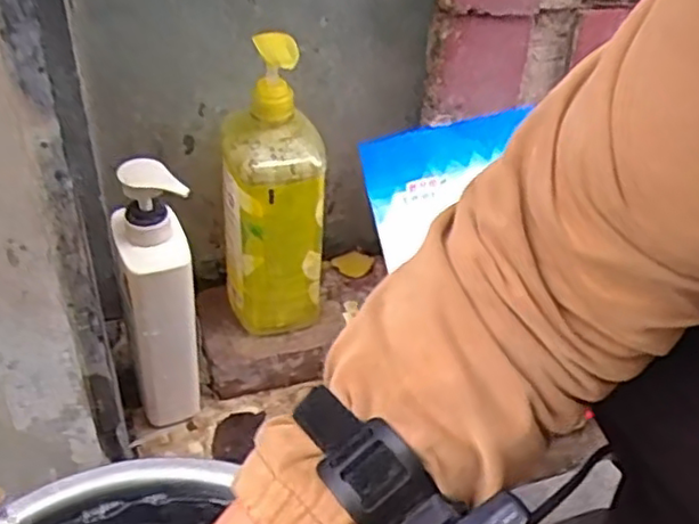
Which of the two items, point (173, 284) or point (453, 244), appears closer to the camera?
point (453, 244)

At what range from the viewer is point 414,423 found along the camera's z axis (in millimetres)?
304

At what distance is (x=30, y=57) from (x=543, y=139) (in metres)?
0.255

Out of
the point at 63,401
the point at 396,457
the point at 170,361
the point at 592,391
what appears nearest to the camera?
the point at 396,457

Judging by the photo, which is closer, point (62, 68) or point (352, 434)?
point (352, 434)

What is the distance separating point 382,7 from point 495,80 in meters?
0.122

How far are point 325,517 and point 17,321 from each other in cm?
28.5

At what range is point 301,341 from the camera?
714mm

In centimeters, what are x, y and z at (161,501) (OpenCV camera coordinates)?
(-13.9, 17.7, 55.1)

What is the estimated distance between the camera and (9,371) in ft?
1.654

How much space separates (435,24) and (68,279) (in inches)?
14.82

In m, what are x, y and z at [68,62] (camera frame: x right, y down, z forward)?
(-0.218, -0.156, 0.579)

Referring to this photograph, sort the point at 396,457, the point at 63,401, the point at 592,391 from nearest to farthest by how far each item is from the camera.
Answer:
the point at 396,457
the point at 592,391
the point at 63,401

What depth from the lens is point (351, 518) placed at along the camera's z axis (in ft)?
0.966

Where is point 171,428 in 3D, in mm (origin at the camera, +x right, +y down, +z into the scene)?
(-164, 154, 688)

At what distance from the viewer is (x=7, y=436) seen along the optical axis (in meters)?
0.542

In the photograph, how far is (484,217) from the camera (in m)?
0.325

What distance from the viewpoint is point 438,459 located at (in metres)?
0.305

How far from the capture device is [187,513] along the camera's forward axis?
1.810ft

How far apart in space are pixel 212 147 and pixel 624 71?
48.8 centimetres

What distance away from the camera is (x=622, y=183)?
0.908 feet

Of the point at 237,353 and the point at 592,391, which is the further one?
the point at 237,353
